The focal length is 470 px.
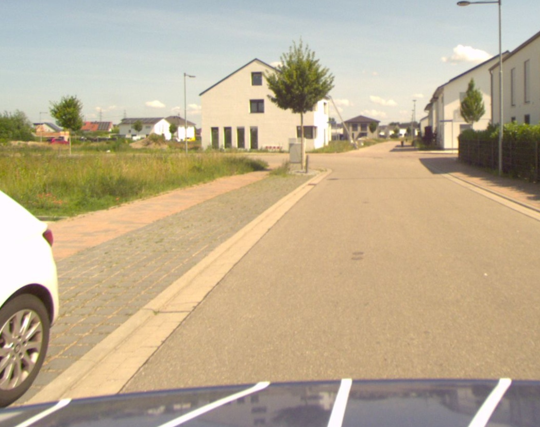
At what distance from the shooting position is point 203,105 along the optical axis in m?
49.7

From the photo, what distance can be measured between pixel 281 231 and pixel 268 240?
0.79 m

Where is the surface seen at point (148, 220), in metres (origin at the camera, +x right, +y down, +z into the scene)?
(-2.44, 0.11, 10.33)

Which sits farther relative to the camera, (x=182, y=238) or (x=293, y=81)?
(x=293, y=81)

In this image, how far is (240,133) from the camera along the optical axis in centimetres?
4930

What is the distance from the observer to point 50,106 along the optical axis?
4646cm

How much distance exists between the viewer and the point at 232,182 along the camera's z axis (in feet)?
59.6

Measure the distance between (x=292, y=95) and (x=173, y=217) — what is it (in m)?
13.0

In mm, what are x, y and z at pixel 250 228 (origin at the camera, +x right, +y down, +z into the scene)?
(-342, 271, 9323)

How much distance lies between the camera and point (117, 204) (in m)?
12.0

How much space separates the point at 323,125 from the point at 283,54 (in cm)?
2982

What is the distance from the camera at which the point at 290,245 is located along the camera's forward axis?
784 centimetres

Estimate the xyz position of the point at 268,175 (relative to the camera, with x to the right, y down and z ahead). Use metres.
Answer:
(-0.04, -1.67, 20.79)

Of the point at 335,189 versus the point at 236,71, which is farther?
the point at 236,71

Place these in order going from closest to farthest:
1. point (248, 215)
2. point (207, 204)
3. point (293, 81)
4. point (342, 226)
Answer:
point (342, 226) → point (248, 215) → point (207, 204) → point (293, 81)

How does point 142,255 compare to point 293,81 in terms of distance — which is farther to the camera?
point 293,81

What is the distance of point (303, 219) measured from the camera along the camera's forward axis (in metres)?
10.2

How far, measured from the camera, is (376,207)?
11.5m

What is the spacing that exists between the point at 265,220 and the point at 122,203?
168 inches

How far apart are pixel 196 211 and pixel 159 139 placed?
44622mm

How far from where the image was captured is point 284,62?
21.6m

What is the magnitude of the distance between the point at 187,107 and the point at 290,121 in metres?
14.9

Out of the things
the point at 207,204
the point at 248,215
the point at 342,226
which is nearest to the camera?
the point at 342,226
